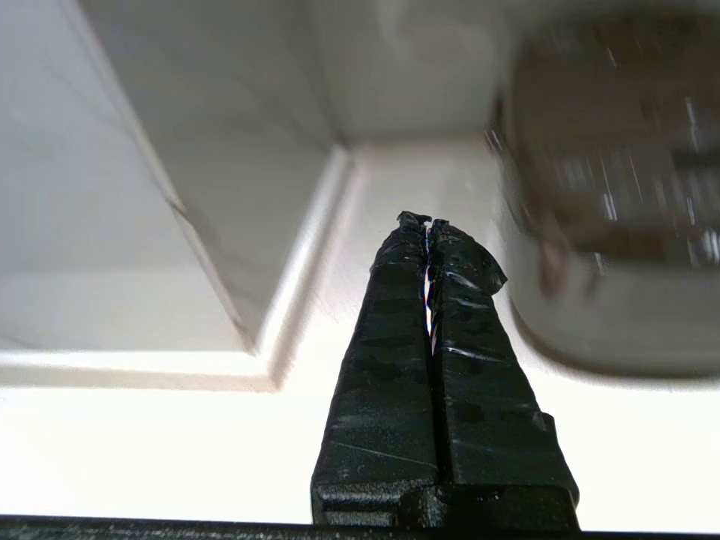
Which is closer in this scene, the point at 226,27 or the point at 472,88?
the point at 226,27

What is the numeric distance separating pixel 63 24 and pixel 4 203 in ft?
0.558

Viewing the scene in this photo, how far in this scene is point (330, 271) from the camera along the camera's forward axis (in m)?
0.586

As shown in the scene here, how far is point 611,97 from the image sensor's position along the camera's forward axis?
0.373 metres

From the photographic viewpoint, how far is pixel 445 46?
0.633 metres

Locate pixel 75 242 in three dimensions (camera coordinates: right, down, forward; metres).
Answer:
(-0.222, -0.021, 0.386)

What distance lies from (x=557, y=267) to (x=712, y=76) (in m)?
0.198

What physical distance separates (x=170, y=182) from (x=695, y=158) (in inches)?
13.80

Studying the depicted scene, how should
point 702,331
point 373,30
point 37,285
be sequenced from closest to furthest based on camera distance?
point 702,331 → point 37,285 → point 373,30

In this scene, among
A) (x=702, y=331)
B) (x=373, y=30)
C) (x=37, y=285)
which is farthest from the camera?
(x=373, y=30)

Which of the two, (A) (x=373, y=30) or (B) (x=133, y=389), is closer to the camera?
(B) (x=133, y=389)

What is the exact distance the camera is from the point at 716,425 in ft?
1.212

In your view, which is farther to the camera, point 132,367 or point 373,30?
point 373,30

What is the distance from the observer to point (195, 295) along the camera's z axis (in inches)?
16.14

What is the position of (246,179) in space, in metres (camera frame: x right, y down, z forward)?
(-0.103, -0.082, 0.446)

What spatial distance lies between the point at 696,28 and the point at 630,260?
25.8cm

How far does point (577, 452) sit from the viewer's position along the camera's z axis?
0.379 meters

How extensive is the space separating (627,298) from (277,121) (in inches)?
14.82

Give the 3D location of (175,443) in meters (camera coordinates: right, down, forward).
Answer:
(-0.172, 0.163, 0.458)

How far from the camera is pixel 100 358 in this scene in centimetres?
49.9

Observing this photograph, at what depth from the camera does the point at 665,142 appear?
0.327 metres

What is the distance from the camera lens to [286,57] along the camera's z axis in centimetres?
55.4

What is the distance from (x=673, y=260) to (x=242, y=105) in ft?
1.205
